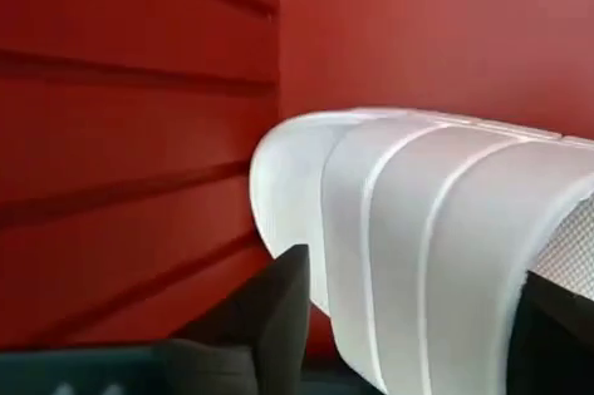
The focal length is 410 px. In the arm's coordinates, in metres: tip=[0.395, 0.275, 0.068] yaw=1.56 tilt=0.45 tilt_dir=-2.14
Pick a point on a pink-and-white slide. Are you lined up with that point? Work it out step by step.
Pink-and-white slide: at (472, 258)
Going straight down, the gripper lands at: (387, 257)
Offset right in the picture: about 0.023 m
Offset up in the picture: about 0.006 m
Picture right, in the arm's axes = (cos(yaw), sin(yaw)) = (cos(1.56), sin(1.56)) = (0.011, 1.000)
Picture up, in the arm's axes = (-sin(yaw), cos(yaw)) = (-1.000, 0.011)
Move = offset right * picture right + offset up * picture up = 0.023 * (0.011, 1.000) + 0.006 * (-1.000, 0.011) = (-0.006, 0.023) m
Target = tip + move = (0.395, 0.275) + (-0.006, 0.023) = (0.389, 0.298) m
Distance to move = sqrt((-0.006)^2 + 0.023^2) = 0.024 m
Lined up (within 0.02 m)? 0.024 >= 0.02, so no
